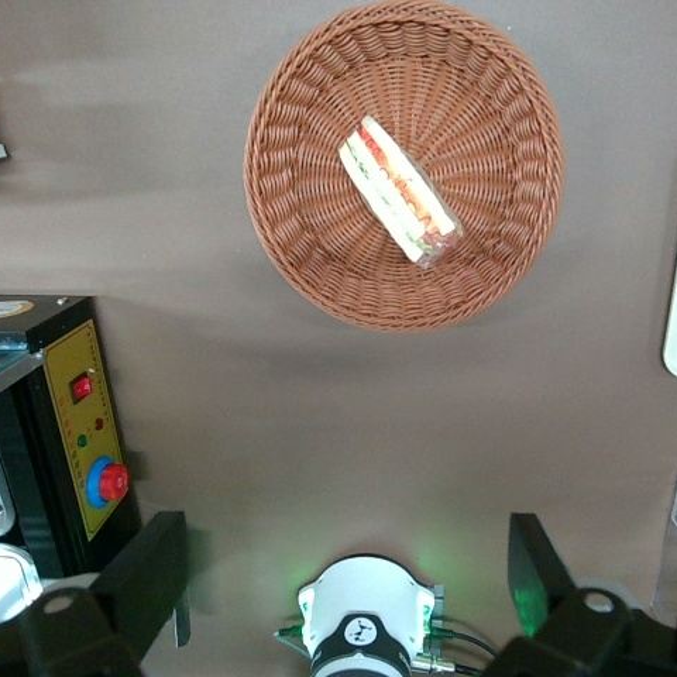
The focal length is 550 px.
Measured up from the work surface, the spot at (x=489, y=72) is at 34 mm.
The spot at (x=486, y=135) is 15 mm above the work surface.
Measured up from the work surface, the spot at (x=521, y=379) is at 0 mm.
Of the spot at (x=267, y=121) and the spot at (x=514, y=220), the spot at (x=514, y=220) is lower.
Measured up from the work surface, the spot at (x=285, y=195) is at 23 mm.
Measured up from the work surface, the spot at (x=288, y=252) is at 42 mm.
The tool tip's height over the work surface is 446 mm.
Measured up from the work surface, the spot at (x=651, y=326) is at 0 mm.
